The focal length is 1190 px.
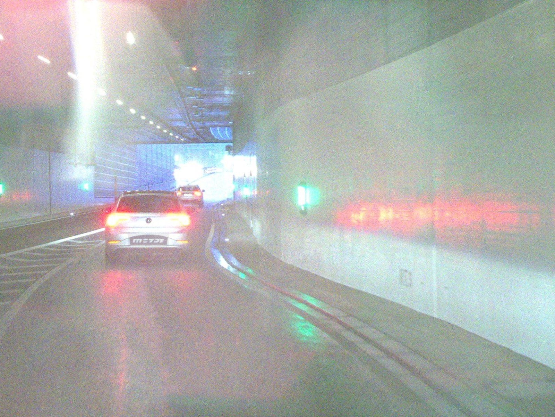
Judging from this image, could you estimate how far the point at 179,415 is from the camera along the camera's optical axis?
812 cm

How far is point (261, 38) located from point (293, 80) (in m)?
6.33

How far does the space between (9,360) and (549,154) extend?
201 inches

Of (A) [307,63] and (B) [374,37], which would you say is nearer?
(B) [374,37]

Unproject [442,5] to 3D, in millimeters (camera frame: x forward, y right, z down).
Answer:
(12830, 1783, -2181)

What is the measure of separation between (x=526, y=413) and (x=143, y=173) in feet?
48.8

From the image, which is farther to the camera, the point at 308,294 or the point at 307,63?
the point at 307,63

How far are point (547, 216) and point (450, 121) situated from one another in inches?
127

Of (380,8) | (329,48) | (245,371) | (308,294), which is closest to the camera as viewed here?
(245,371)

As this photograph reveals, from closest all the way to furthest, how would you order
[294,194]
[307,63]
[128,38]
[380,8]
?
[380,8], [307,63], [294,194], [128,38]

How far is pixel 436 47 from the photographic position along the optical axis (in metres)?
13.4

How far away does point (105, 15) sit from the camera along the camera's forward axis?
23381mm

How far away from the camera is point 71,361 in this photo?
407 inches

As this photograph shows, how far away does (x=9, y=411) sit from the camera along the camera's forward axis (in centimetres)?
840

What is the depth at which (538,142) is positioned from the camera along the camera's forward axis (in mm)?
9860

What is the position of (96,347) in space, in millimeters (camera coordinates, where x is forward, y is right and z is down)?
(11351, -1723, 1317)

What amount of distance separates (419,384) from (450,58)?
4.38 metres

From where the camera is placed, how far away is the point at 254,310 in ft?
49.6

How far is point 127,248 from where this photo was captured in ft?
72.3

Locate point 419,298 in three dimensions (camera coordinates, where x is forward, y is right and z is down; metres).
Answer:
(14.24, 1.70, 1.07)

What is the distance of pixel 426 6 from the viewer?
43.9 feet

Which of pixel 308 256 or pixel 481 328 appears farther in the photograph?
pixel 308 256

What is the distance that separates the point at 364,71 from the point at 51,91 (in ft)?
94.9
